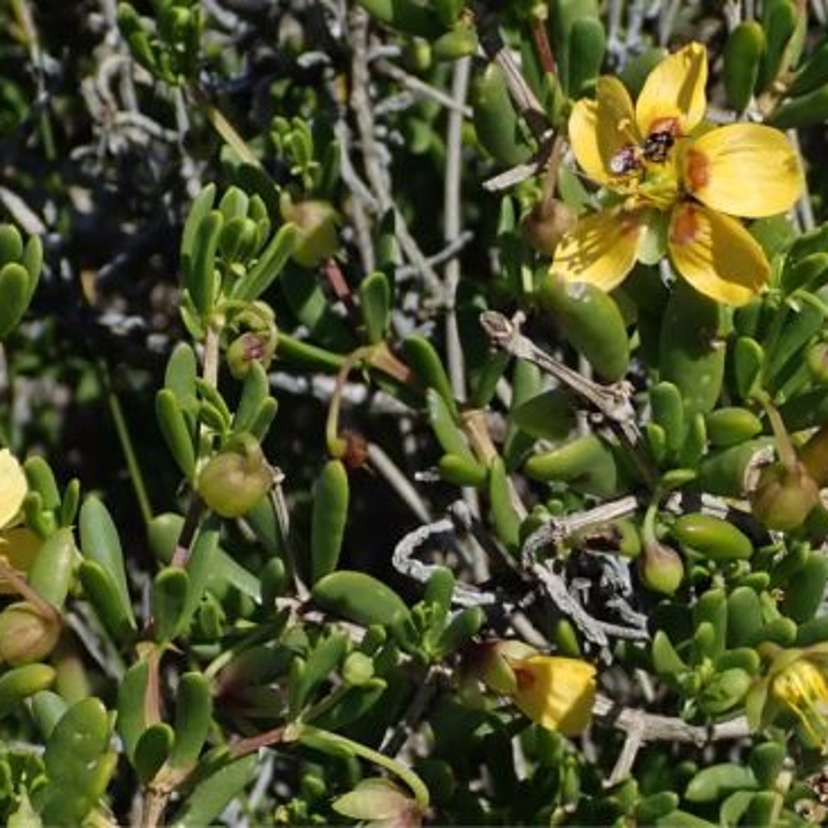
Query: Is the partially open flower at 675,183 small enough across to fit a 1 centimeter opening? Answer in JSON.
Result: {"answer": false}
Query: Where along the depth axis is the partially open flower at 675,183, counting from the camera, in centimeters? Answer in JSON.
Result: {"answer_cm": 28.3}
